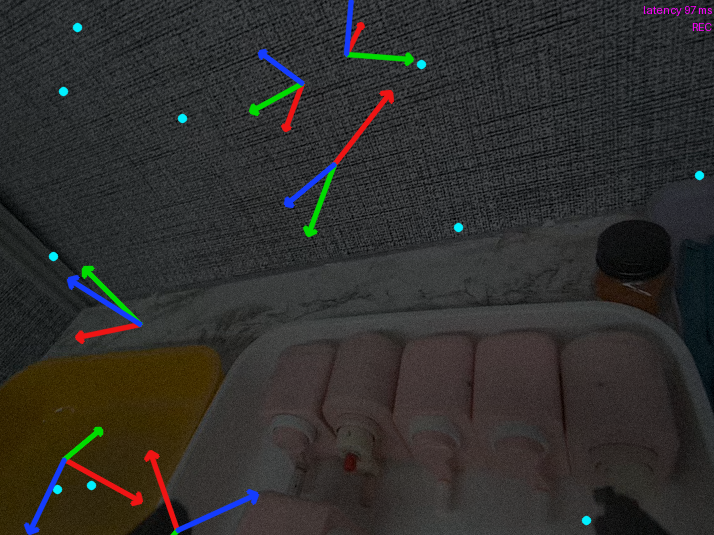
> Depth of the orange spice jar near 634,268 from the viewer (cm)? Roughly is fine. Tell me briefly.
27 cm from the camera.
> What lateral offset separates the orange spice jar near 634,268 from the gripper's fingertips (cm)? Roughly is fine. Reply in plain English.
Roughly 15 cm to the right for the orange spice jar near 634,268.
